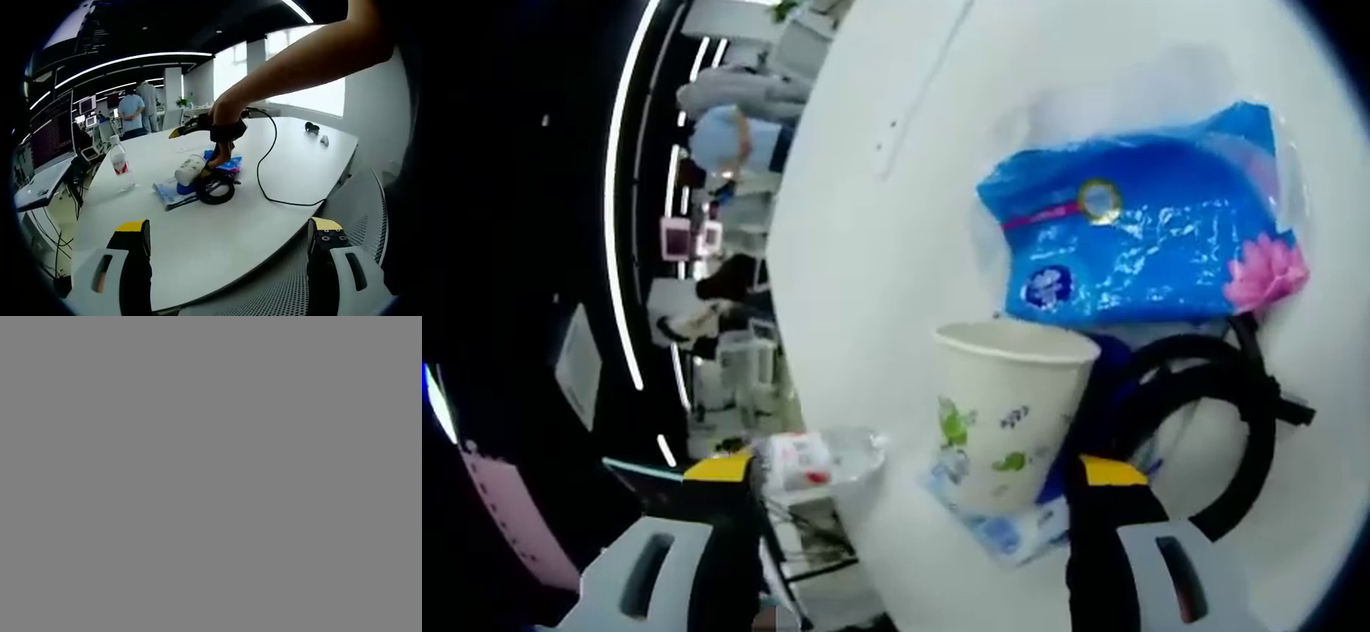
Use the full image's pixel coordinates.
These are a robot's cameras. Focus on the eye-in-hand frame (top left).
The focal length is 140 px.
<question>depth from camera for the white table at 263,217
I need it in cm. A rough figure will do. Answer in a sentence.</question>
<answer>The camera sees the white table at 263,217 at a depth of 29 centimeters.</answer>
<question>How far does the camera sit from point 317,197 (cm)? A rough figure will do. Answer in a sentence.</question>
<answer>Relative to the camera, point 317,197 sits at a depth of 33 centimeters.</answer>
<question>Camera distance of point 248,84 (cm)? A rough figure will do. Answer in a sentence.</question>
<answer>The camera sees point 248,84 at a depth of 20 centimeters.</answer>
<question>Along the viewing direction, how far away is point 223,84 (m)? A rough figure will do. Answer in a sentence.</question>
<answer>In camera coordinates, point 223,84 has a depth of 4.03 meters.</answer>
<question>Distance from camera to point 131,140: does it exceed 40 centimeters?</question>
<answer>yes</answer>
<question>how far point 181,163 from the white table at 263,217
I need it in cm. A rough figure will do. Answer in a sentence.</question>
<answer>Taking depth into account, point 181,163 and the white table at 263,217 are 39 centimeters apart.</answer>
